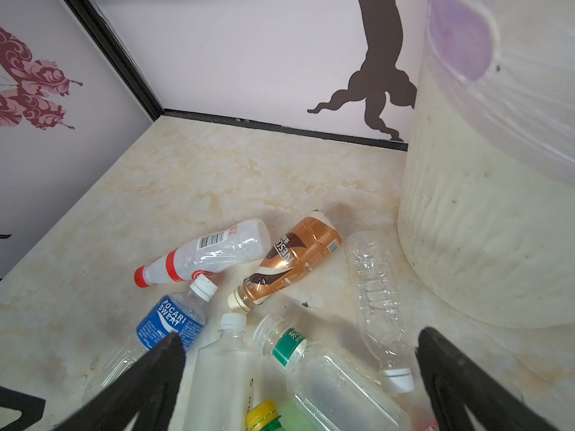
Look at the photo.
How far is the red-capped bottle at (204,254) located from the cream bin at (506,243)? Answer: 31.7 cm.
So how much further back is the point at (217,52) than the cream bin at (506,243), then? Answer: 32.8 cm.
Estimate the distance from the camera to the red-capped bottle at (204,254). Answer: 33.6 cm.
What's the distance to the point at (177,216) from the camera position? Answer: 45.4 cm.
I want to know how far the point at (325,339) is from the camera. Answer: 29.7 cm.
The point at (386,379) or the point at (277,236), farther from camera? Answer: The point at (277,236).
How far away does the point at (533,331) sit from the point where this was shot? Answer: 25.5 cm.
